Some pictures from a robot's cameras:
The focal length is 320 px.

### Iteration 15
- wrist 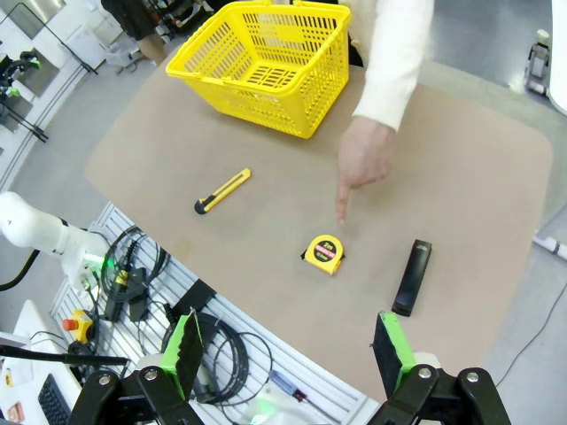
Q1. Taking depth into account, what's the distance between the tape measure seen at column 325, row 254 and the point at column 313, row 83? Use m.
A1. 0.30 metres

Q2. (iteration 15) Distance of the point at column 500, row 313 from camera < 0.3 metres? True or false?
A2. false


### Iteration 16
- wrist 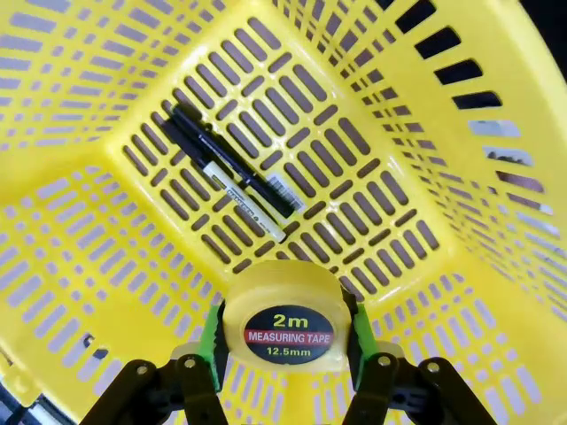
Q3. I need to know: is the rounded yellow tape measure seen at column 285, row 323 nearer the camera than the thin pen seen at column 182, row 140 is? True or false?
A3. true

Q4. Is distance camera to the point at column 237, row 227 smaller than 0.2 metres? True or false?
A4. false

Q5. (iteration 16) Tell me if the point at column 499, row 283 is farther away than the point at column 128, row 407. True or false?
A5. true

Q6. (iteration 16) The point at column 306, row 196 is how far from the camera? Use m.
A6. 0.26 metres

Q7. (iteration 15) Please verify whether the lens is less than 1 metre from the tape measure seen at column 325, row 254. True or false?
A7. true

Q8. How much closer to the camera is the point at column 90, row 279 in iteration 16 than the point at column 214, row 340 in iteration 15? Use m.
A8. 0.53 metres

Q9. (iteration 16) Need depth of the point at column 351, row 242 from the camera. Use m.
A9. 0.27 metres

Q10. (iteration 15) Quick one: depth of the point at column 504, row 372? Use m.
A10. 1.04 metres

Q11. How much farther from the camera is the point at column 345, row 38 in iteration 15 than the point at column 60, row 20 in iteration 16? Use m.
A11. 0.44 metres

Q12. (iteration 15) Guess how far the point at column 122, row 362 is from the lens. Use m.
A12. 0.66 metres

